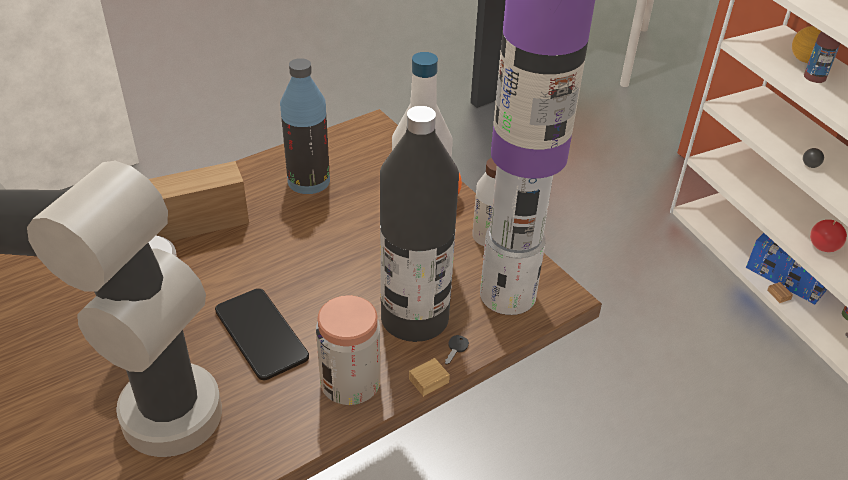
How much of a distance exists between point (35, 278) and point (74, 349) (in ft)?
0.486

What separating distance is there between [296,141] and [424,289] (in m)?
0.338

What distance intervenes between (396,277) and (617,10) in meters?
2.386

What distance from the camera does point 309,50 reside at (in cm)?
286.6

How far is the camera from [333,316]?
3.157ft

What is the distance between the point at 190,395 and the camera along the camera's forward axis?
37.65 inches

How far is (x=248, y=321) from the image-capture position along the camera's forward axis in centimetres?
110.1

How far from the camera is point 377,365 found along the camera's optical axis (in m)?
1.000

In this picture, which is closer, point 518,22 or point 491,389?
point 518,22

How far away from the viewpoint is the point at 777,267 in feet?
6.792

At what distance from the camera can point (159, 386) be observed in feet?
2.995

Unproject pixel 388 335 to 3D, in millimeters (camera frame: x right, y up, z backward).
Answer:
(-45, -120, -1102)

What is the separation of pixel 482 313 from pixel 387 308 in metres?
0.133

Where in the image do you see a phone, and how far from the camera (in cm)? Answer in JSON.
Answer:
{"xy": [261, 334], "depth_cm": 108.6}

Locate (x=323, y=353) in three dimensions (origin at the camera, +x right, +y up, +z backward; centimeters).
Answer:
(-11.1, -12.6, -96.9)

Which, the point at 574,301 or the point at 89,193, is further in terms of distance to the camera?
the point at 574,301

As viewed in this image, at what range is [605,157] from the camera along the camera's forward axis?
8.137 ft

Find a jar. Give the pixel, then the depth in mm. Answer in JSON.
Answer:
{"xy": [348, 349], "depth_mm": 951}
